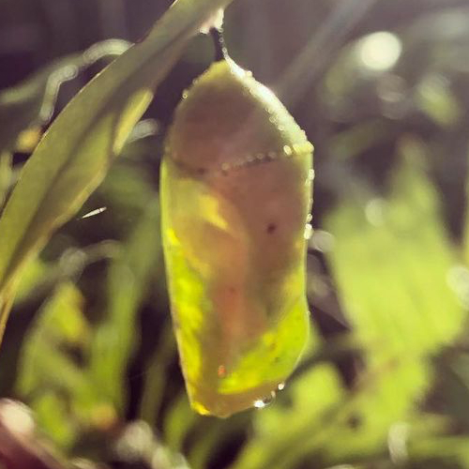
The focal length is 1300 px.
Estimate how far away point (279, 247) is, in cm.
9.7
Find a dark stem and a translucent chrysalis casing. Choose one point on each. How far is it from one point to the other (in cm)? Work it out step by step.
Dark stem: pixel (219, 44), depth ≈ 10.2 cm
Translucent chrysalis casing: pixel (236, 239), depth ≈ 9.8 cm
Difference in the image plane ≈ 1.5 cm
Depth difference = 10.2 − 9.8 = 0.4 cm
Distance = √(difference in the image plane² + depth difference²) = √(1.5² + 0.4²) = 1.6 cm
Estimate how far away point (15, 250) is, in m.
0.098
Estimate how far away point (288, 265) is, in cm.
9.8
